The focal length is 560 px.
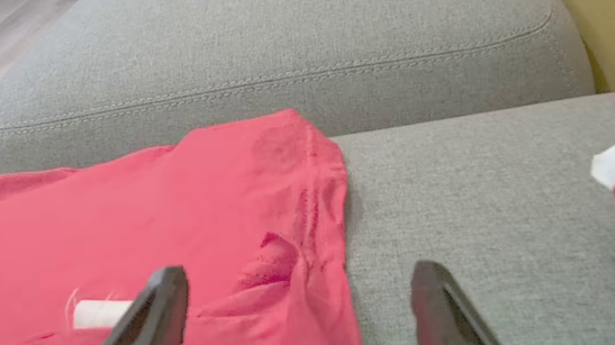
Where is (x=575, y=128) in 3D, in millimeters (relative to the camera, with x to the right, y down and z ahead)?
(120, -19, 255)

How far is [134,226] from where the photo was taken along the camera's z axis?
0.205 metres

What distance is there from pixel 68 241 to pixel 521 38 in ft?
1.183

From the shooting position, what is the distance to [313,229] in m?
0.185

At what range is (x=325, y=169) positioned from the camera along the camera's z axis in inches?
8.64

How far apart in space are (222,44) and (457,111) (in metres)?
0.199

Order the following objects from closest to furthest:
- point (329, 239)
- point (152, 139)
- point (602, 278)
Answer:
point (602, 278) < point (329, 239) < point (152, 139)

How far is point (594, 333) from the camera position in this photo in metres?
0.149

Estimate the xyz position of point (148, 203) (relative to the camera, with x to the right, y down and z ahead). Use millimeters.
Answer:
(-63, 13, 218)

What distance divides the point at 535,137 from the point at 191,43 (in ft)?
1.055

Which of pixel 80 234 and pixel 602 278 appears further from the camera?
pixel 80 234

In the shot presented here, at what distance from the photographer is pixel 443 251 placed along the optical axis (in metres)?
0.187

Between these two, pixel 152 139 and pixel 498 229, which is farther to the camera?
pixel 152 139

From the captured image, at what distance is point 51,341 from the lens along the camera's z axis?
0.524ft

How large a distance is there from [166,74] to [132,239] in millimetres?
294

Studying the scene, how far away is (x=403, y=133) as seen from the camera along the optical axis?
291 mm

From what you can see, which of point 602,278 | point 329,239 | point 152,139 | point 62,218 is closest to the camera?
point 602,278

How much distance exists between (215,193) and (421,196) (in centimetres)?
8.0

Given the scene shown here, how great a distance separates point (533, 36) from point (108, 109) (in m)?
0.340

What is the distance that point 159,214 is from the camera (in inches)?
8.24

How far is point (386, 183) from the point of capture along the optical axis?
0.764 ft

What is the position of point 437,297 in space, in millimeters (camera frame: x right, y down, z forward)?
(23, 22, 95)

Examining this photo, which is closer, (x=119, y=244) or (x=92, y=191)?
(x=119, y=244)
